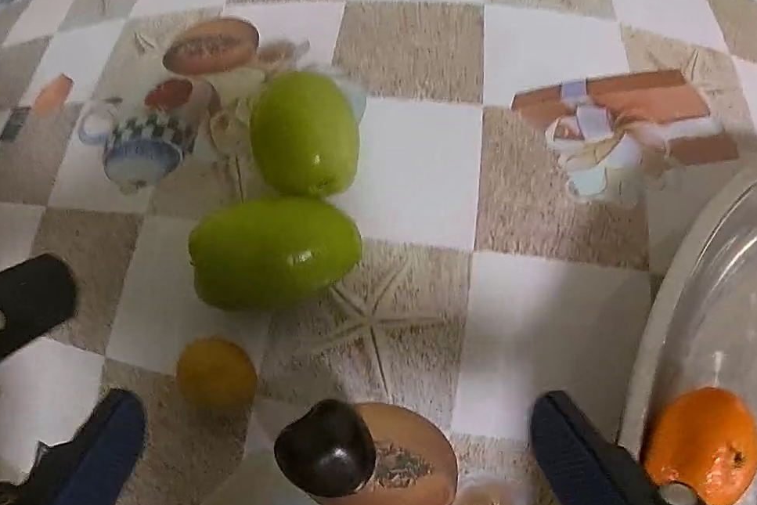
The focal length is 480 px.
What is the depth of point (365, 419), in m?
0.150
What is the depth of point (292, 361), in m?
0.162
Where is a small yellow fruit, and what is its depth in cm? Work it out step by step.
Position in the image: (216, 376)
Opposite edges: (177, 361), (256, 386)
Size in the image = sqrt((256 - 177)^2 + (386 - 361)^2) = 83 px
Physical size ≈ 2.7 cm
Distance from the camera = focal length * physical size / size in the image = 480 * 2.7 / 83 = 15.6 cm
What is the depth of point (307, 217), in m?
0.145
